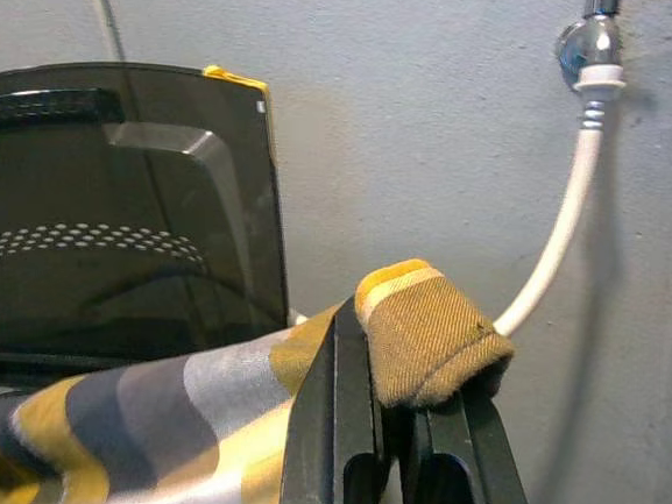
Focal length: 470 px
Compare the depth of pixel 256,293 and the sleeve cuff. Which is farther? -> pixel 256,293
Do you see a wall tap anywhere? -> yes
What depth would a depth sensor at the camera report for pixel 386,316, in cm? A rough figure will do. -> 8
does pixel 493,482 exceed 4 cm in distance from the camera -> yes
